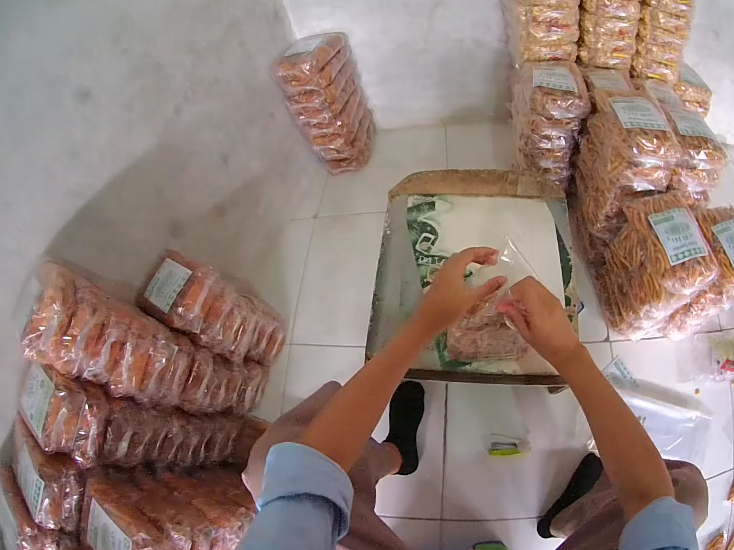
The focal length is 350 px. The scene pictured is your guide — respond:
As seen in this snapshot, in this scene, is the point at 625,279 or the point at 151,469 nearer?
the point at 151,469

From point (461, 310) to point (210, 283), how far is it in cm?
46.2

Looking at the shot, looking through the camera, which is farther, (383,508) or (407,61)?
(407,61)

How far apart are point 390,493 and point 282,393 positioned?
1.191 ft

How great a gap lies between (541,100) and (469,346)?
0.508 m

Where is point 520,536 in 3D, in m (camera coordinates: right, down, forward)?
(0.300, 0.550, 0.510)

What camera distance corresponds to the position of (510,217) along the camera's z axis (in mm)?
670

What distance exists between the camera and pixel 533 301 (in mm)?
349

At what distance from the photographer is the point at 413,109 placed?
3.583 feet

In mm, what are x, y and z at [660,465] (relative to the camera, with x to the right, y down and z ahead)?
(300, 203, 218)

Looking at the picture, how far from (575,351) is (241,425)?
2.433ft

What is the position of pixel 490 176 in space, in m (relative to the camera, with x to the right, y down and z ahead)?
(0.251, -0.206, 0.660)

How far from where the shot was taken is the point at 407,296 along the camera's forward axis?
66.3cm

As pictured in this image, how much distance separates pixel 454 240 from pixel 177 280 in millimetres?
554

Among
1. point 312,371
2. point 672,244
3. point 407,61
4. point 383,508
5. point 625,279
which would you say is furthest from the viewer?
point 407,61

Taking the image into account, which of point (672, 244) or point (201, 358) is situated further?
point (201, 358)

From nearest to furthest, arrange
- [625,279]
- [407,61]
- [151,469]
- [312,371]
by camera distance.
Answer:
1. [151,469]
2. [625,279]
3. [312,371]
4. [407,61]

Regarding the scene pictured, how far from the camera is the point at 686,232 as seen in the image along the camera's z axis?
1.279ft

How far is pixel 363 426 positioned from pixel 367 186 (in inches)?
34.15

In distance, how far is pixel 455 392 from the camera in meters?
0.714

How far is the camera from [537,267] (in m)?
0.605

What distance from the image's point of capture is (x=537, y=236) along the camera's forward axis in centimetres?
63.4

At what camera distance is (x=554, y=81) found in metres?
0.559
